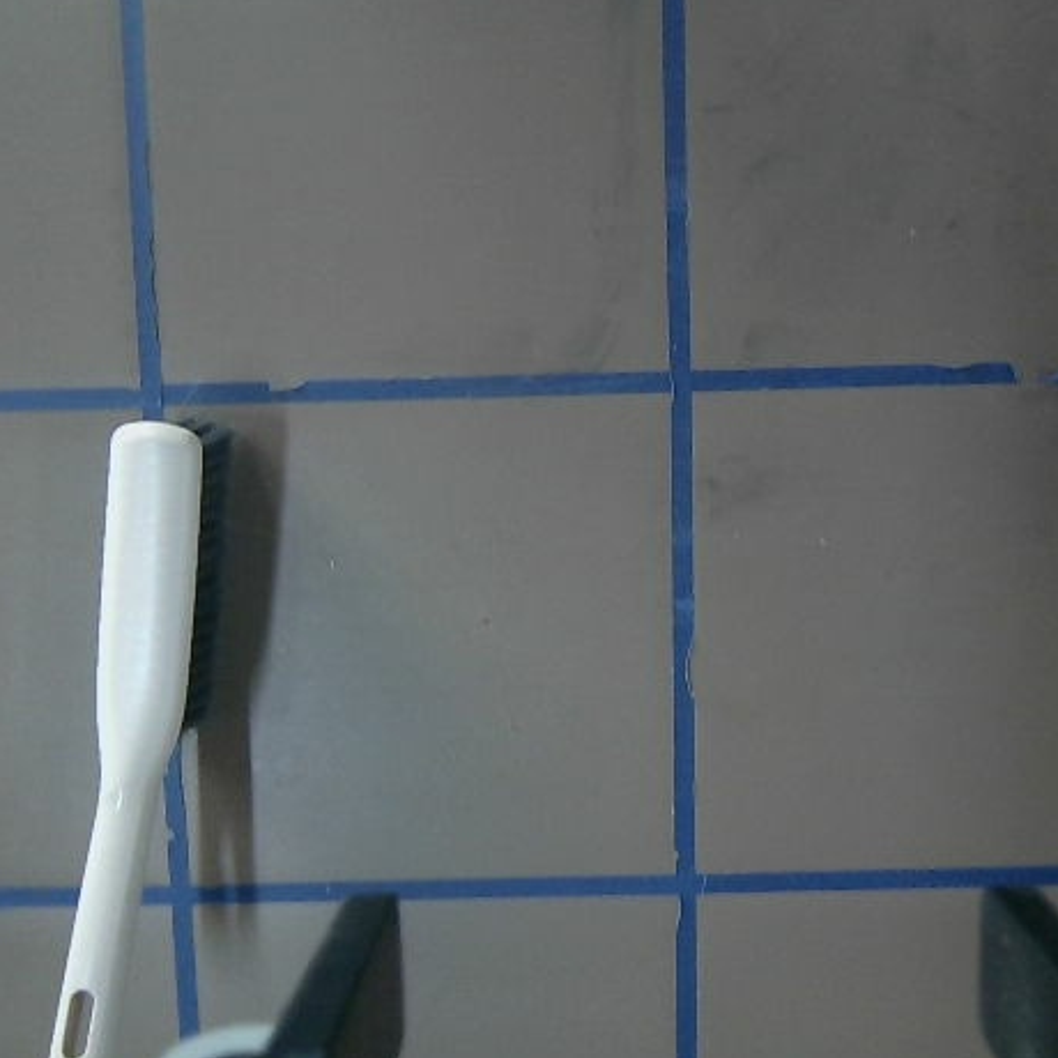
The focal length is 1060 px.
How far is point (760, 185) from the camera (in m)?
0.479
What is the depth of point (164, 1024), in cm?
52.2
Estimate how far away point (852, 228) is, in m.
0.481
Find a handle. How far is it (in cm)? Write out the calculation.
Position in the image: (88, 1010)
Edge pixels: (74, 930), (131, 940)
Apparent size = sqrt((131 - 74)^2 + (940 - 930)^2) = 58 px
Physical size: about 2.3 cm
Distance from the camera = focal length * physical size / apparent size = 1060 * 2.3 / 58 = 42.0 cm
